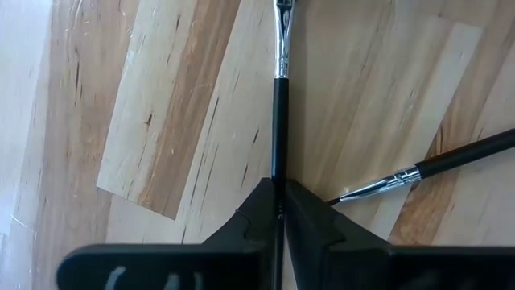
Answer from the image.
how far should the hand go to the side and up or down to be in front of the slim dark-handled makeup brush at 494,144
[metres] Format: JSON Positive means right and down. Answer: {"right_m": 0.071, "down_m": -0.026}
State the lateral offset of the silver ferrule at 406,176 with respect to the gripper tips. [metres] Format: JSON Count right as positive. Answer: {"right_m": 0.044}
